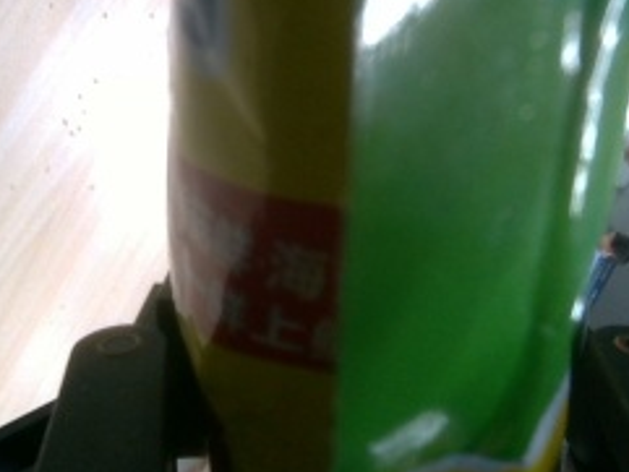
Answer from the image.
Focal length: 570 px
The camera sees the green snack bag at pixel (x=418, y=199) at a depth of 2.3in.
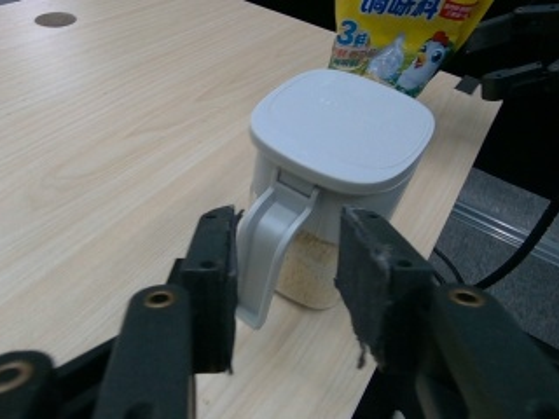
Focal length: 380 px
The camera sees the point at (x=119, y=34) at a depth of 17.9in.
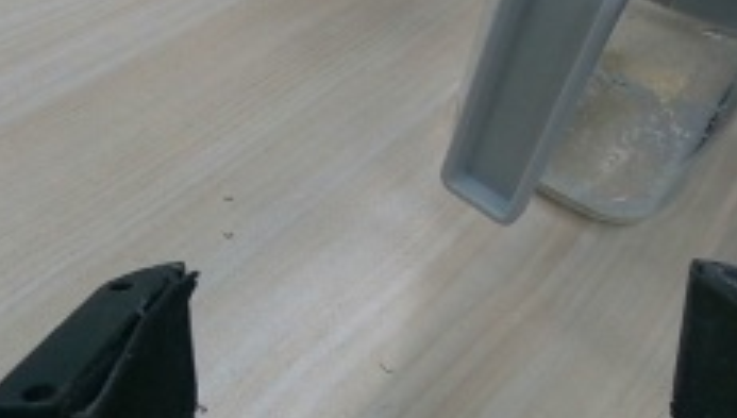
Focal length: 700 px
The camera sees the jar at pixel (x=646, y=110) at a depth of 6.9in.
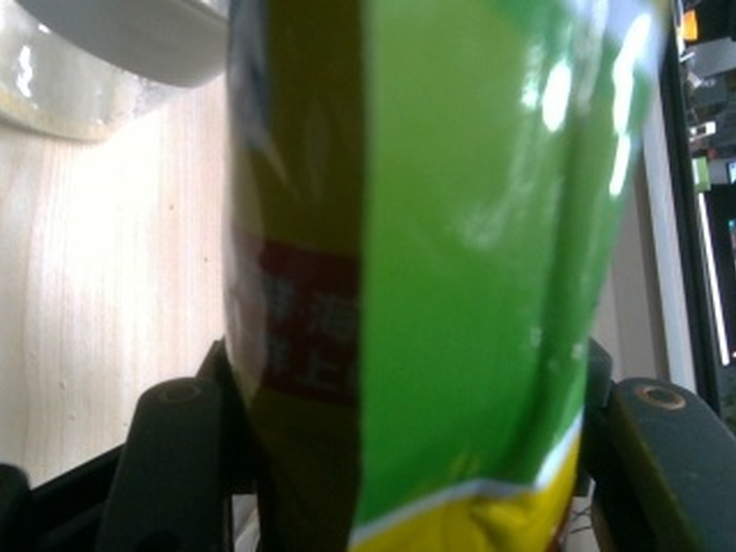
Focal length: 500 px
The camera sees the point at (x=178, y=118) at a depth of 9.1in.
